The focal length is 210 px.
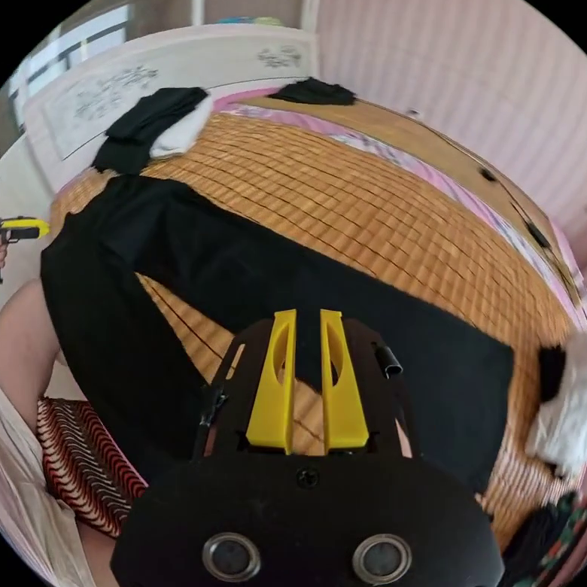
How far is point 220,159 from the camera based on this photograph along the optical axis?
490 mm

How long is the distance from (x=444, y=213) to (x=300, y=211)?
367 mm

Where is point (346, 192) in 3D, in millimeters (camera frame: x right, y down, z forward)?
(112, -222, 429)

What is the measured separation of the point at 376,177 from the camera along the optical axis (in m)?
0.478

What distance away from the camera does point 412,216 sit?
1.334ft

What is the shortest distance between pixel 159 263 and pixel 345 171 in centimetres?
46.1

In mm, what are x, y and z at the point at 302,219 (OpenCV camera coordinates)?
(16, -134, 373)

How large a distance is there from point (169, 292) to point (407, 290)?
36.1 centimetres

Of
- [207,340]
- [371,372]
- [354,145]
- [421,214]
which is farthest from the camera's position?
[354,145]

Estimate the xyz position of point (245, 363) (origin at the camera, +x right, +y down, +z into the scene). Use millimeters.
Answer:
(-20, 28, 83)

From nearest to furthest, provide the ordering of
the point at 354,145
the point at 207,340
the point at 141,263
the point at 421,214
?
the point at 207,340
the point at 141,263
the point at 421,214
the point at 354,145

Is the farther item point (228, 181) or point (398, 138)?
point (398, 138)

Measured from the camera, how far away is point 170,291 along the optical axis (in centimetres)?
29.1

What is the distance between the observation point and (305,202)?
0.401 meters

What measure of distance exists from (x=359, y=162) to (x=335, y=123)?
1.184 feet

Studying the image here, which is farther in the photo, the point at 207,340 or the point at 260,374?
the point at 207,340

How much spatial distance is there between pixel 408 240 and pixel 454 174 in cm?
54.9

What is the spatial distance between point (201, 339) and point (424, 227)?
0.462 metres

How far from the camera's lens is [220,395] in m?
0.070

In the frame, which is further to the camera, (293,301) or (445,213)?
(445,213)

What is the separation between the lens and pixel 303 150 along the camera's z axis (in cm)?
52.9

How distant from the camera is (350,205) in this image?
40.4cm

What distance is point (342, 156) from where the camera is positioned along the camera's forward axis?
1.718 feet
